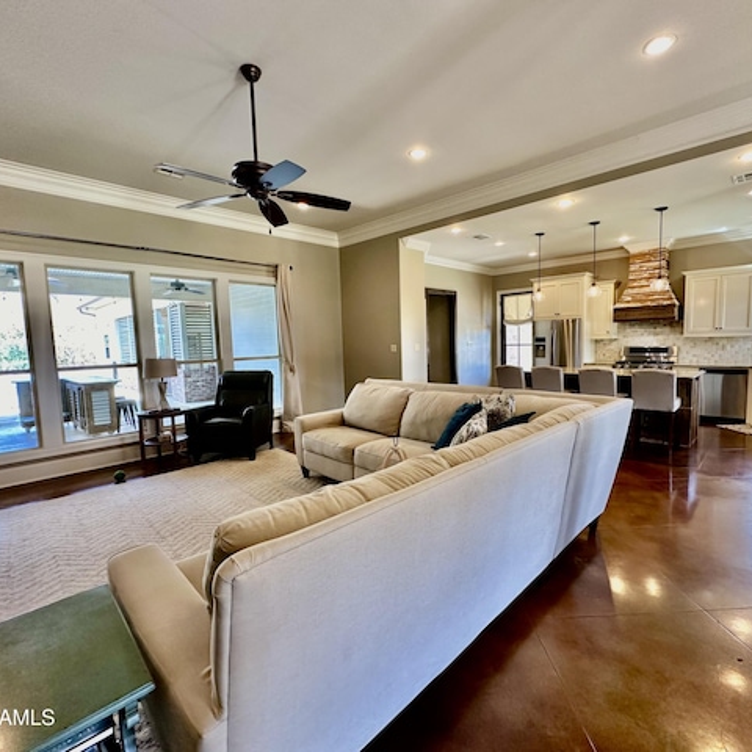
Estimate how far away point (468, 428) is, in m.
2.27
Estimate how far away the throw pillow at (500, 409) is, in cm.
257.8
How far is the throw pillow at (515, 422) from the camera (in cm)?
227.5
